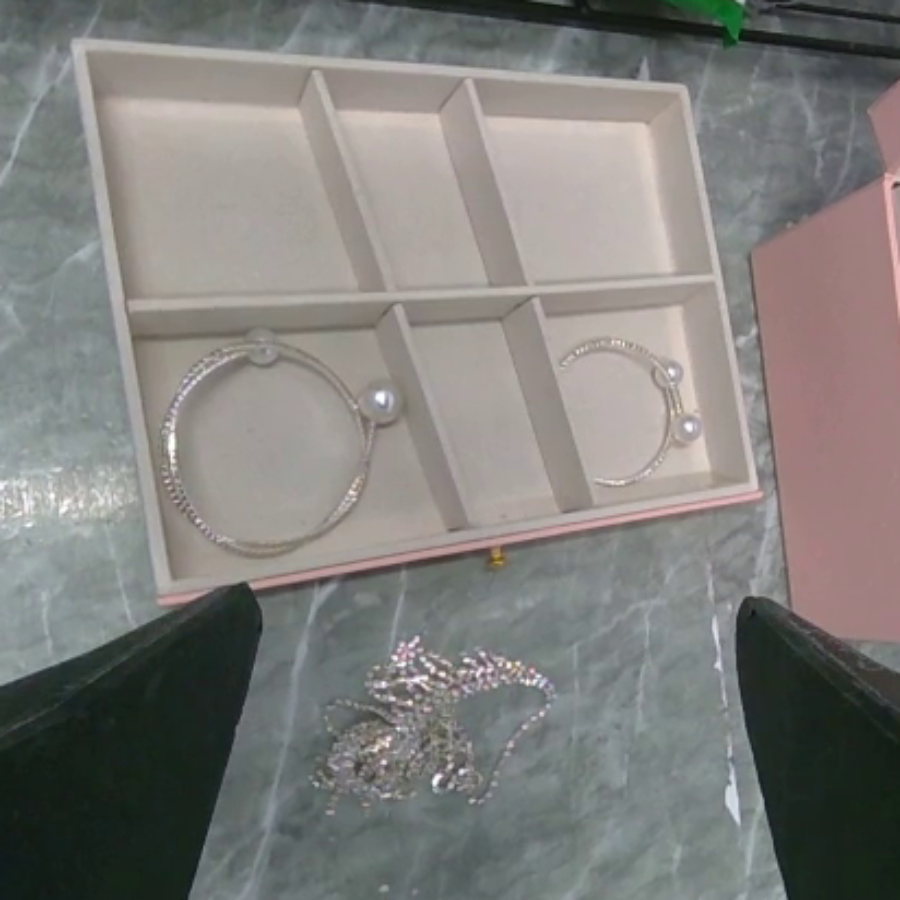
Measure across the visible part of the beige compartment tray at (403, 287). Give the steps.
Real span ≈ 16.8 cm
Edges: (382, 64), (458, 551)
Apparent span = √((458 − 382)² + (551 − 64)²) = 493 px
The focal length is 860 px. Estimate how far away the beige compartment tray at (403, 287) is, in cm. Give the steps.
Depth = focal length × real span ÷ apparent span = 860 × 16.8 ÷ 493 = 29.3 cm
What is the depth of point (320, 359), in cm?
29.1
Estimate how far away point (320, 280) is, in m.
0.29
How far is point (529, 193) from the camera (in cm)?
33.1
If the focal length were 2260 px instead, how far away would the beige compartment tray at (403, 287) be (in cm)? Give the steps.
Depth = focal length × real span ÷ apparent span = 2260 × 16.8 ÷ 493 = 77.0 cm
